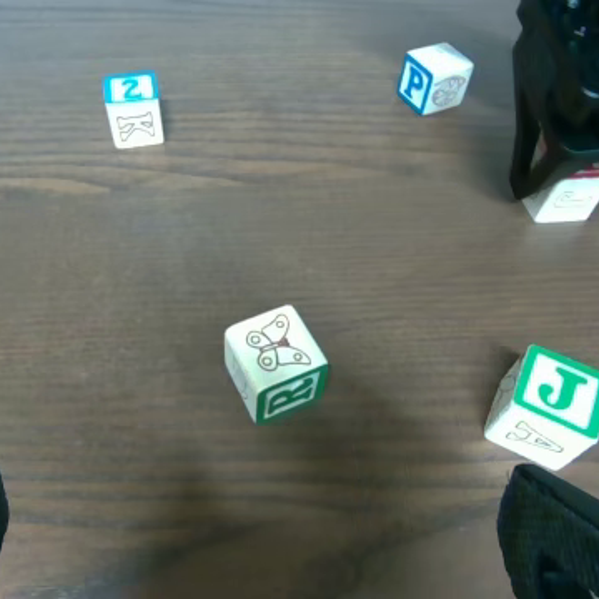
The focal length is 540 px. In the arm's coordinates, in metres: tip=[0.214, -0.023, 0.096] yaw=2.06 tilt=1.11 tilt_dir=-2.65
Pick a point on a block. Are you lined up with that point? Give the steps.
Block: pixel (275, 358)
Going straight down, the gripper lands at: (242, 597)
Offset right in the image ≈ 0.011 m
Offset up in the image ≈ 0.074 m
Image right, in the arm's axes = (cos(yaw), sin(yaw)) = (cos(2.06), sin(2.06)) = (-0.470, 0.883)
Image up, in the arm's axes = (-sin(yaw), cos(yaw)) = (-0.883, -0.470)
Move = offset right × image right + offset up × image up = 0.011 × (-0.470, 0.883) + 0.074 × (-0.883, -0.470) = (-0.071, -0.025) m
Goal = tip + move = (0.214, -0.023) + (-0.071, -0.025) = (0.143, -0.048) m
Length of the move = √((-0.071)² + (-0.025)²) = 0.075 m
Lined up (within 0.02 m)? 0.075 ≥ 0.02, so no
